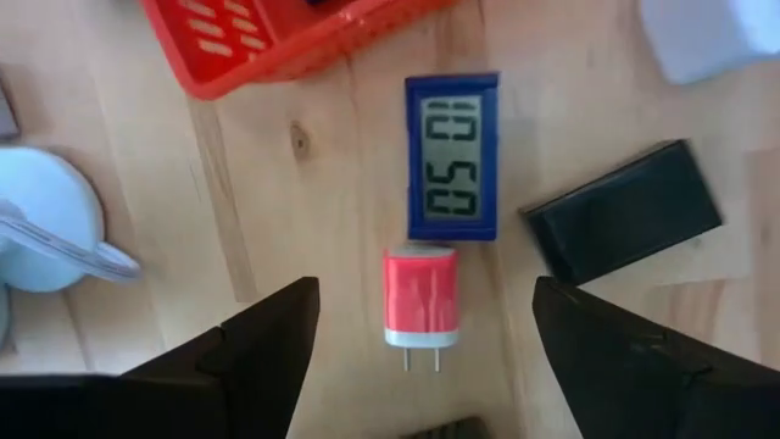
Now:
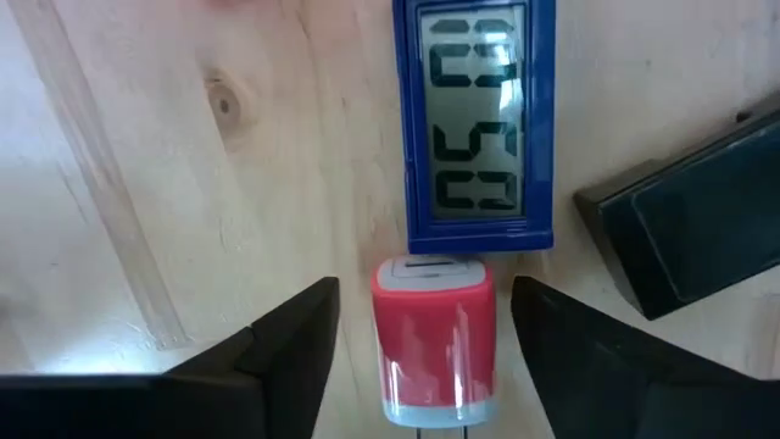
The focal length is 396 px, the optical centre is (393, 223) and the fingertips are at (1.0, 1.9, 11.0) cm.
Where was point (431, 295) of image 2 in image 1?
[419, 260]
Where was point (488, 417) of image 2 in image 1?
[454, 342]
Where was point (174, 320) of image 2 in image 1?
[251, 281]
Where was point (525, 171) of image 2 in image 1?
[481, 191]
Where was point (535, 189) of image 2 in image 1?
[486, 203]
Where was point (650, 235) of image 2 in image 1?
[555, 234]
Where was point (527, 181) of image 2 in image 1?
[481, 197]
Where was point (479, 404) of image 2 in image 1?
[448, 333]
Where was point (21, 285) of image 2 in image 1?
[154, 249]
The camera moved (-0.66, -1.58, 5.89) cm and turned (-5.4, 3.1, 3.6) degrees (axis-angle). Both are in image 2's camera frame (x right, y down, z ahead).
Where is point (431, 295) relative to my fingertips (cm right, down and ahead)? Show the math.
Match in image 1: (419, 260)
Lens distortion: small
With the camera's turn undone = (419, 260) rotated by (5.4, -3.1, -3.6) degrees = (399, 222)
Disparity in y = 222 - 295 = -73 px
Pixels from centre = 222 - 223 = -1 px
Depth = (focal length · move down - pixels from centre · move ahead) / disparity = (396 · (-1.58) - (-1) · 5.89) / (-73) = (-625.68 - (-5.89)) / (-73) = -619.79 / (-73) = 8.5 cm
Right of the camera = (x - centre x) · depth / focal length = (431 - 393) · 8.5 / 396 = 0.8 cm
Down from the camera = (y - centre y) · depth / focal length = (295 - 223) · 8.5 / 396 = 1.5 cm
From the fingertips = (right, down, depth) - fingertips = (0.8, 1.5, 8.5) - (1.0, 1.9, 11.0) = (-0.2, -0.4, -2.5) cm
Is that point where the fingertips would close? maybe
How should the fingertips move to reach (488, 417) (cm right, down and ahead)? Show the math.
Match in image 1: (454, 342)
Lens distortion: small
With the camera's turn undone = (454, 342) rotated by (5.4, -3.1, -3.6) degrees = (437, 298)
Disparity in y = 298 - 417 = -119 px
Pixels from centre = 298 - 223 = 75 px
Depth = (focal length · move down - pixels from centre · move ahead) / disparity = (396 · (-1.58) - 75 · 5.89) / (-119) = (-625.68 - 441.75) / (-119) = -1067.43 / (-119) = 9.0 cm
Right of the camera = (x - centre x) · depth / focal length = (488 - 393) · 9.0 / 396 = 2.2 cm
Down from the camera = (y - centre y) · depth / focal length = (417 - 223) · 9.0 / 396 = 4.4 cm
From the fingertips = (right, down, depth) - fingertips = (2.2, 4.4, 9.0) - (1.0, 1.9, 11.0) = (1.2, 2.5, -2.0) cm
Is that point where the fingertips would close? maybe
